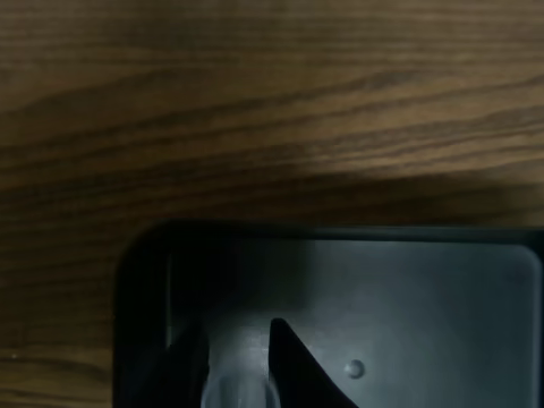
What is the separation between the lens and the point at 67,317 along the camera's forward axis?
0.15 meters

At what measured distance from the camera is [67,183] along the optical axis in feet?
0.50

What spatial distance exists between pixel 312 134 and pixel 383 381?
114 millimetres

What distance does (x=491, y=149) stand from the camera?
0.18m

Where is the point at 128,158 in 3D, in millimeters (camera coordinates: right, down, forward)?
(-64, -20, 157)

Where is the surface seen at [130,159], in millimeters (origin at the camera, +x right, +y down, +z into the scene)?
(-63, -20, 157)

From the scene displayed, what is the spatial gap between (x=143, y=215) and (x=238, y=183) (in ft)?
0.15

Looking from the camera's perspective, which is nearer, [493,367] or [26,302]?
[26,302]

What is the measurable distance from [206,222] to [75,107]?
0.256ft

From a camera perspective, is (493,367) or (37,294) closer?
(37,294)

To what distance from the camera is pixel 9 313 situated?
0.15 metres

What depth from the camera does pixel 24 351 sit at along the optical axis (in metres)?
0.15

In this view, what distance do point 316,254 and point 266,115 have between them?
65mm

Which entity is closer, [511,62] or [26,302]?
[26,302]

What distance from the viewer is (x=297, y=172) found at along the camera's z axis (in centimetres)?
16.6

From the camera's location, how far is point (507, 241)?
0.567 ft

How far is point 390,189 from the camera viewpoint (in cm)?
17.0

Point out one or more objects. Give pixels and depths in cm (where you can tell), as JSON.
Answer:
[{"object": "tray floor", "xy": [413, 306], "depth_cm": 16.9}, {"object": "clear test tube", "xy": [237, 385]}]
